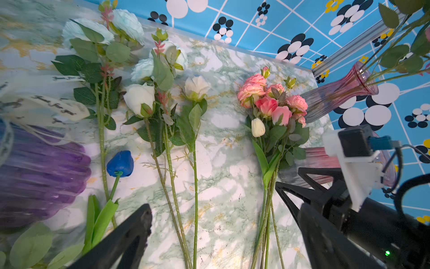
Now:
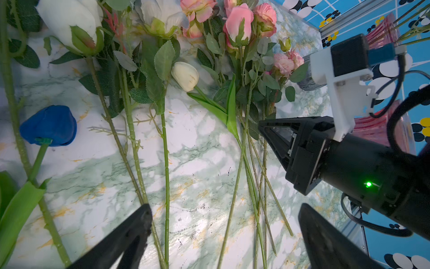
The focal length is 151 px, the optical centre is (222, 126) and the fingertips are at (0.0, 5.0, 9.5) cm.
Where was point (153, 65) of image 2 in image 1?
[187, 119]
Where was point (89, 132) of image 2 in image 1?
[142, 167]
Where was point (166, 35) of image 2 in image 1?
[198, 100]
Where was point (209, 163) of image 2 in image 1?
[223, 190]
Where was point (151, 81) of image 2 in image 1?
[183, 131]
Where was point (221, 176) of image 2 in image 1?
[233, 201]
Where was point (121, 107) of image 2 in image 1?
[163, 148]
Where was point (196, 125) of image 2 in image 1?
[211, 159]
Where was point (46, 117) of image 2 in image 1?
[120, 158]
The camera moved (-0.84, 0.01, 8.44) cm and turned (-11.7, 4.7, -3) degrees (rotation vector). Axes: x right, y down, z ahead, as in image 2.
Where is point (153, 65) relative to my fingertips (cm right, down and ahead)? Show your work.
Same point in image 1: (187, 119)
Lens distortion: small, but non-square pixels can throw off triangulation
Depth ≈ 20.8 cm
Right of the camera ≈ -9.5 cm
Down from the camera ≈ -7.9 cm
From the fingertips = (right, down, depth) − fingertips = (-9.5, -7.9, 20.8) − (0.0, 5.0, 9.5) = (-9.5, -12.9, 11.3) cm
Between the fingers? no
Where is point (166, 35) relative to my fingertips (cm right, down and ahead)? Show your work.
Same point in image 1: (198, 100)
Lens distortion: small, but non-square pixels can throw off triangulation
Depth ≈ 23.2 cm
Right of the camera ≈ -8.7 cm
Down from the camera ≈ -13.1 cm
From the fingertips = (right, down, depth) − fingertips = (-8.7, -13.1, 23.2) − (0.0, 5.0, 9.5) = (-8.7, -18.1, 13.7) cm
Between the fingers? no
